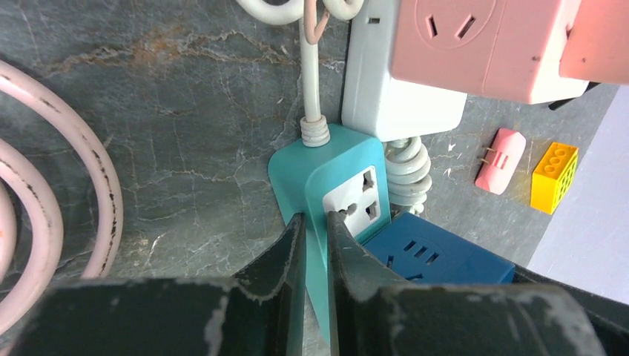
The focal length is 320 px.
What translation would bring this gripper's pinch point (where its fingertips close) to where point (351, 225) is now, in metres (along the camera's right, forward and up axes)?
(0.018, 0.009, -0.004)

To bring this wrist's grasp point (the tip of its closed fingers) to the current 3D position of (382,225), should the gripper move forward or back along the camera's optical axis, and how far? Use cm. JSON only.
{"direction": "forward", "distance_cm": 2.6}

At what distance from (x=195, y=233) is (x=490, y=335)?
0.133 m

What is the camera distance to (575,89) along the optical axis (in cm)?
12.3

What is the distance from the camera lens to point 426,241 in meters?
0.161

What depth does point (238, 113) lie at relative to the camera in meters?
0.135

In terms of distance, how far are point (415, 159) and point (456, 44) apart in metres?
0.080

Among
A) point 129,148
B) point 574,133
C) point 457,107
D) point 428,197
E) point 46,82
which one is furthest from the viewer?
point 574,133

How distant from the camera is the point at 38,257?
0.095 meters

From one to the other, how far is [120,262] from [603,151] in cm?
89.2

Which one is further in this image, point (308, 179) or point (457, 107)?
point (457, 107)

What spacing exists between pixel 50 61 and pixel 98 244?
0.190 feet

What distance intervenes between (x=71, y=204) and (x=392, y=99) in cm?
13.3

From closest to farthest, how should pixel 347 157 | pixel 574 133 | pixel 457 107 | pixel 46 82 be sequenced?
pixel 46 82 < pixel 347 157 < pixel 457 107 < pixel 574 133

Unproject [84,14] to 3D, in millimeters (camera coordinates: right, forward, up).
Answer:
(-69, 93, 48)

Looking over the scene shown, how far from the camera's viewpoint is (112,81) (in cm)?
10.3

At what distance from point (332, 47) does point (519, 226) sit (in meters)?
0.518

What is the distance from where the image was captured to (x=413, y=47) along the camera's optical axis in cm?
13.1

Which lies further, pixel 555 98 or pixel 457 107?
pixel 457 107

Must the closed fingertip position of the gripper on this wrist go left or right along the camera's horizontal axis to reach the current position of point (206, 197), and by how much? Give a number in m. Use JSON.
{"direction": "left", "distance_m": 0.047}

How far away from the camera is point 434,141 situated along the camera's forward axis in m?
0.247

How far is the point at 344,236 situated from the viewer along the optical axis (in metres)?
0.109

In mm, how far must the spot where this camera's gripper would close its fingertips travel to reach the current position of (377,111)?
58

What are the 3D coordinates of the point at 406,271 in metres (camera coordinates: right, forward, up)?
(0.041, 0.149, -0.043)

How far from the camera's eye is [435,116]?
0.586 ft

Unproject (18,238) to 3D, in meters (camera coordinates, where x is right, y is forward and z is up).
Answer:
(-0.096, 0.101, -0.019)
